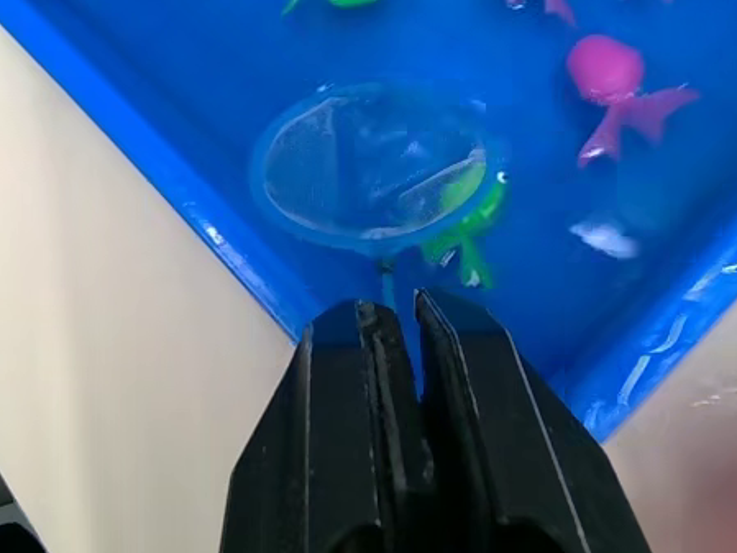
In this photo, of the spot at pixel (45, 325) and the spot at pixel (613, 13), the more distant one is the spot at pixel (45, 325).
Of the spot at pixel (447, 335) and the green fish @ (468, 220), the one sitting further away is the green fish @ (468, 220).
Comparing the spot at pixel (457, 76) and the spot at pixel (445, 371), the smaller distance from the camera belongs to the spot at pixel (445, 371).
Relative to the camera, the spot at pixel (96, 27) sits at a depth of 23.9 cm.
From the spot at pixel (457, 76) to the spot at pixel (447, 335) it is 12.8 cm.
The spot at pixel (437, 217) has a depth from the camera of 17.0 cm.
